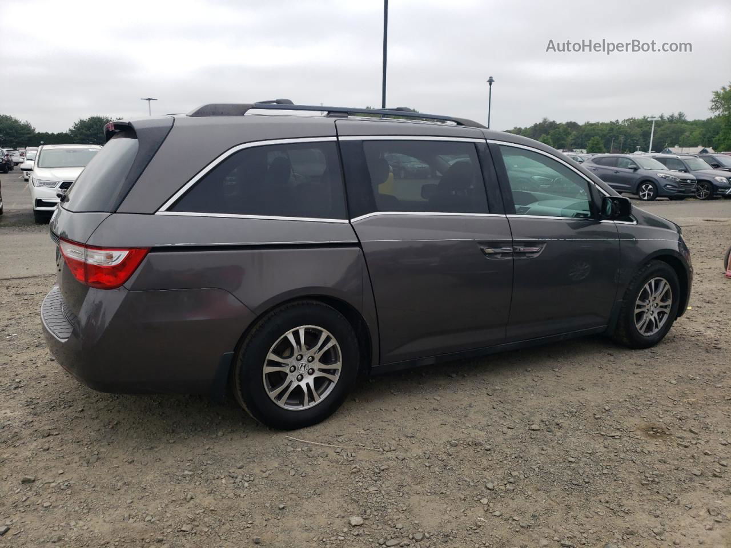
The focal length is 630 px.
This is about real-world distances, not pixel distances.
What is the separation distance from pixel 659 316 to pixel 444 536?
3288mm

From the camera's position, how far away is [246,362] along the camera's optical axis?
328 cm

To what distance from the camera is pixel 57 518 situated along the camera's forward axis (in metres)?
2.75

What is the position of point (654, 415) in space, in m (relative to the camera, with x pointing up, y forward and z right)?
(-0.86, 3.84, 1.75)

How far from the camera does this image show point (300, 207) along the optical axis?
136 inches

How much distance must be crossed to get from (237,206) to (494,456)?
1874 millimetres

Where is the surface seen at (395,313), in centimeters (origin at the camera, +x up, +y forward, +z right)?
(-23, 373, 18)

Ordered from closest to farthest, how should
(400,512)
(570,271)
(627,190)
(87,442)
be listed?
1. (400,512)
2. (87,442)
3. (570,271)
4. (627,190)

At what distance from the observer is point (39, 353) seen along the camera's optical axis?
184 inches

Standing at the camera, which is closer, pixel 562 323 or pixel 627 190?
pixel 562 323

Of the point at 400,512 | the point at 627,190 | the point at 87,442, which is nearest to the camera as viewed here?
the point at 400,512

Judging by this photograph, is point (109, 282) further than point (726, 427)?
No

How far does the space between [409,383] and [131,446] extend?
71.6 inches

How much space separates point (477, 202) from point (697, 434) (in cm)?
186

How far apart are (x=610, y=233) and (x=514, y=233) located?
98 cm

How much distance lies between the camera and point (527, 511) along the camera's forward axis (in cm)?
285

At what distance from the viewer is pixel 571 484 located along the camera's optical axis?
306 centimetres

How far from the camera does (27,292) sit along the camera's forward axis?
6.54m

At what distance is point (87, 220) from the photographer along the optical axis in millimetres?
3123

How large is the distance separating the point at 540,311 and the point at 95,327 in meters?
2.83

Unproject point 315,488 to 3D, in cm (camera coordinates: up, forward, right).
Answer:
(-102, 301, -24)

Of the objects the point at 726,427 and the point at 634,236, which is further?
the point at 634,236

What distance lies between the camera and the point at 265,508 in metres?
2.85
